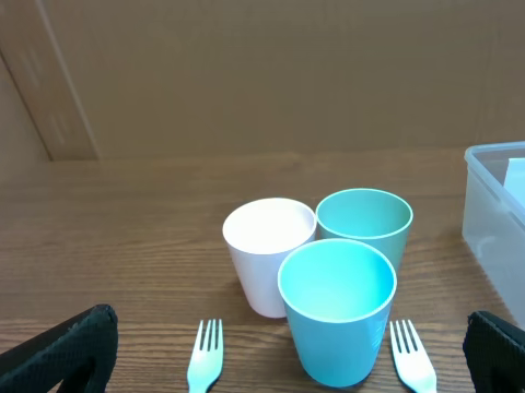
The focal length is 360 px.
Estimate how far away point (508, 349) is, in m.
0.077
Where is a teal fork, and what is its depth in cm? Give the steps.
Position in the image: (207, 356)
Endpoints: (192, 353), (222, 360)
Size in pixels = √((222 − 192)² + (360 − 353)²) = 31 px
Real size ≈ 2.5 cm
Depth = focal length × real size / size in pixels = 360 × 2.5 / 31 = 29.0 cm
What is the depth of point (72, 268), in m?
0.388
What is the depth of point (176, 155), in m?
0.642
